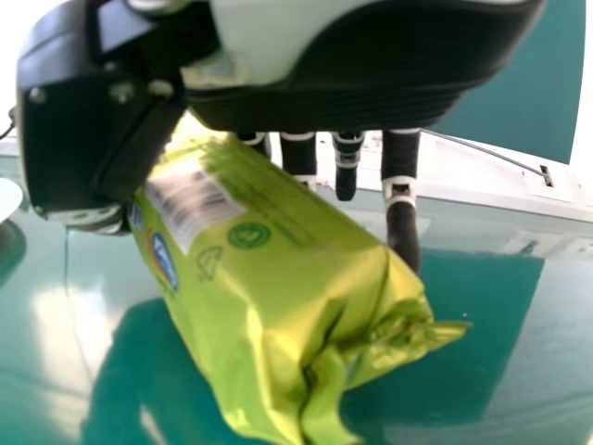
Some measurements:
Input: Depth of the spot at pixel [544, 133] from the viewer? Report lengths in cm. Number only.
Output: 57.0
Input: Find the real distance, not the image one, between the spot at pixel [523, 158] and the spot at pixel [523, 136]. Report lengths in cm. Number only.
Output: 5.9
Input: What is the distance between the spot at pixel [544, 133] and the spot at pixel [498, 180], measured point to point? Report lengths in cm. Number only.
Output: 19.3
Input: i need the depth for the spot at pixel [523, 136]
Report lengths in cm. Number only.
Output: 56.8
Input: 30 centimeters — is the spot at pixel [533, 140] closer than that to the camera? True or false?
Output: False
